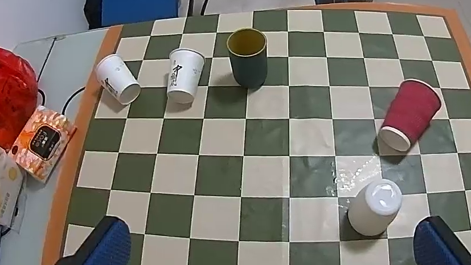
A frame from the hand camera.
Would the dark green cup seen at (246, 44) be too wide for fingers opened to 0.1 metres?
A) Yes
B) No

B) No

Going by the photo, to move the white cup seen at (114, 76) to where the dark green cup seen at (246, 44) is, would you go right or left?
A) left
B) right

B) right

